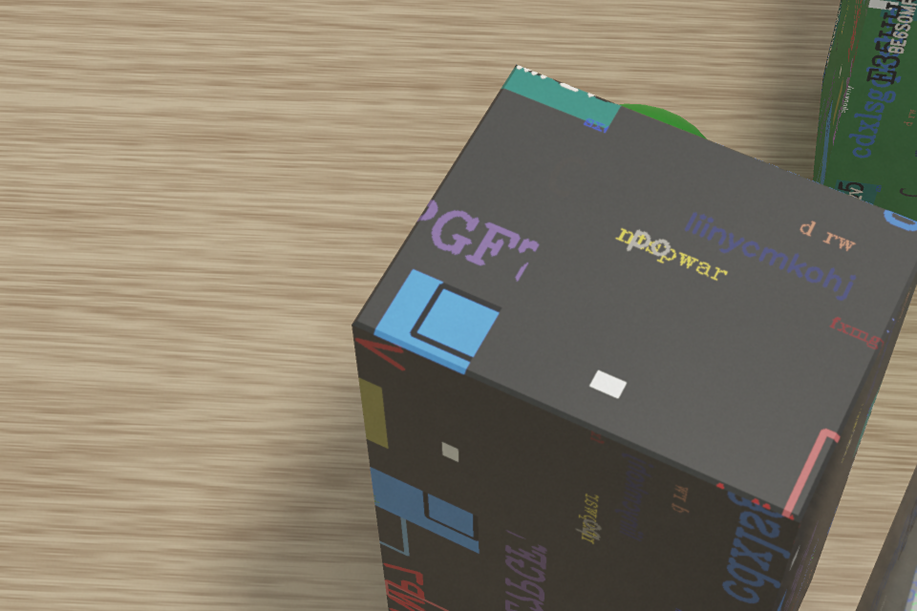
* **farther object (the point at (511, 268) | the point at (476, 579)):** point at (476, 579)
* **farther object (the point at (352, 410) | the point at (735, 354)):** point at (352, 410)
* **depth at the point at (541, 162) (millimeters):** 368
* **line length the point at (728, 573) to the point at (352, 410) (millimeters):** 194
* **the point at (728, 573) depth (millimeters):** 358
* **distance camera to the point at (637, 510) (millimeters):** 355
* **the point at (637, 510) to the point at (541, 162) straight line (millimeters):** 70
